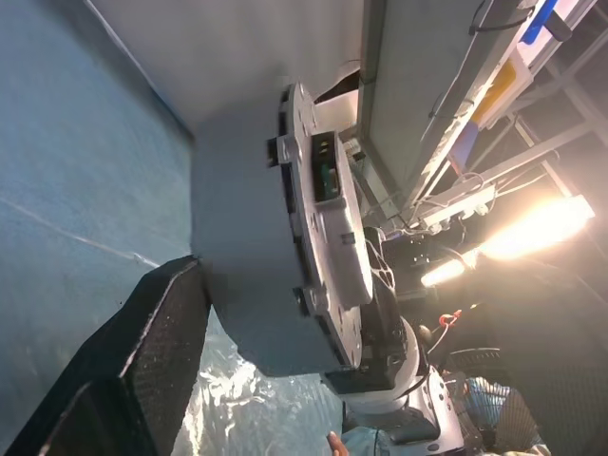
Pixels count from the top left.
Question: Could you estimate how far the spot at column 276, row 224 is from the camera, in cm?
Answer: 8.7 cm.

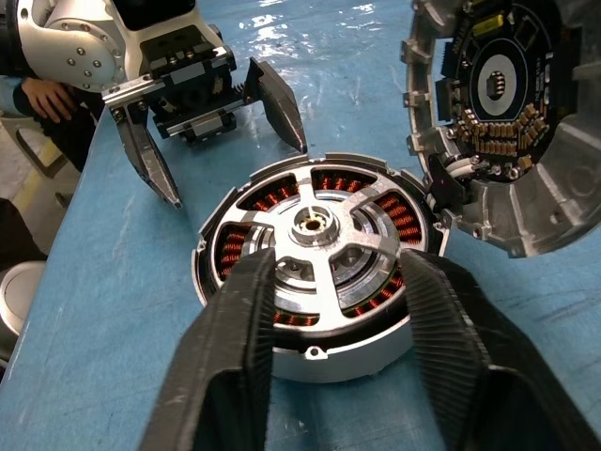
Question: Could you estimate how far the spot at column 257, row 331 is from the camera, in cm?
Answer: 6.6 cm.

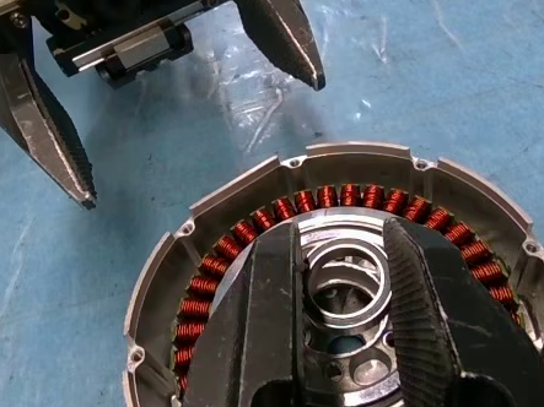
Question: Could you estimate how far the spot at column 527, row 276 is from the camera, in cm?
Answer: 10.4 cm.

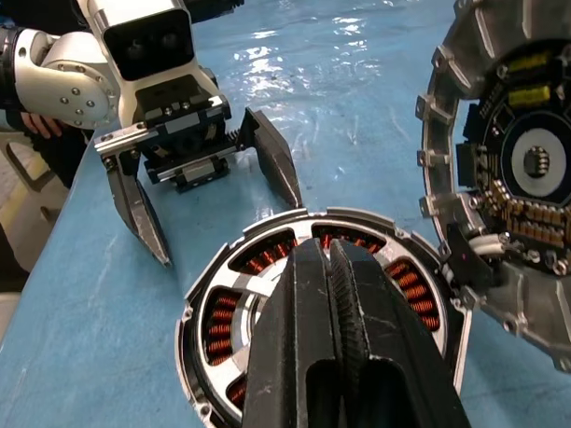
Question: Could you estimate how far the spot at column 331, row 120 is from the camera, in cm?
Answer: 27.9 cm.

